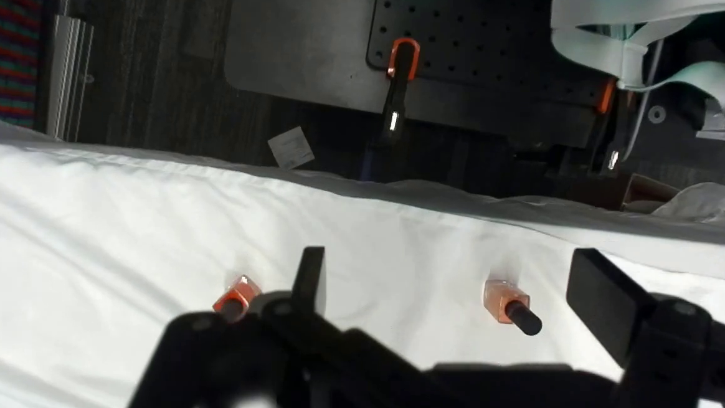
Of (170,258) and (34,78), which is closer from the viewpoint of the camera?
(170,258)

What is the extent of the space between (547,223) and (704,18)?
0.814 feet

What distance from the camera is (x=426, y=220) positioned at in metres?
0.432

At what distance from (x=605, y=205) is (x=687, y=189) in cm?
21.5

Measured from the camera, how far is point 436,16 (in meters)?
0.469

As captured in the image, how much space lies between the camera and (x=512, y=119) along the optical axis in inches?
19.23

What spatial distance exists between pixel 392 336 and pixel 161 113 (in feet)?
3.651

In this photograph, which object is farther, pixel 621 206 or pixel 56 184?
pixel 621 206

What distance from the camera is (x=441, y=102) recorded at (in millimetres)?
485

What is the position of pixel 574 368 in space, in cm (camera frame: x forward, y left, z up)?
(45.4, -21.0, -16.3)

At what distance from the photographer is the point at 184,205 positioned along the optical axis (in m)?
0.424

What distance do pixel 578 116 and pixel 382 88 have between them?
0.211m

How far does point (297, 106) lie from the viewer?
51.06 inches

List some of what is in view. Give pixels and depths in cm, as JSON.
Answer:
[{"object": "peach nail polish bottle", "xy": [501, 299], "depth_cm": 40.0}, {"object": "orange-red bottle", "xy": [239, 293], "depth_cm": 39.8}]

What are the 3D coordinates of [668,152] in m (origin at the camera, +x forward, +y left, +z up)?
(0.491, -0.329, 0.056)

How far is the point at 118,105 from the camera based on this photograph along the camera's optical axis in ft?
4.236

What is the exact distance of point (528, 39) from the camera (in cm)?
47.0

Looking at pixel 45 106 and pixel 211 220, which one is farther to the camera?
pixel 45 106
